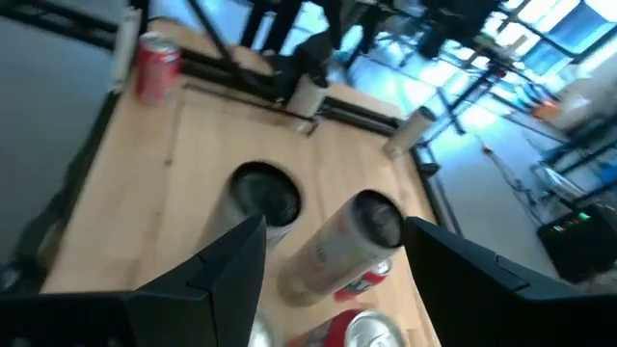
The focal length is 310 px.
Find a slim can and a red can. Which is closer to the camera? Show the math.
Slim can: pixel (354, 241), depth: about 23.9 cm
Red can: pixel (157, 49), depth: about 51.4 cm
Depths: 23.9 < 51.4
Closer: slim can
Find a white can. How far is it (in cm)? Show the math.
Position in the image: (268, 197)
Opposite edges: (222, 194), (290, 228)
Apparent size = sqrt((290 - 222)^2 + (228 - 194)^2) = 76 px
Real size: about 4.9 cm
Distance from the camera = focal length * real size / apparent size = 310 * 4.9 / 76 = 20.0 cm
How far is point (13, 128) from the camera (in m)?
1.286
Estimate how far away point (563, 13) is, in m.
4.228
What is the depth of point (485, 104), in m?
4.302
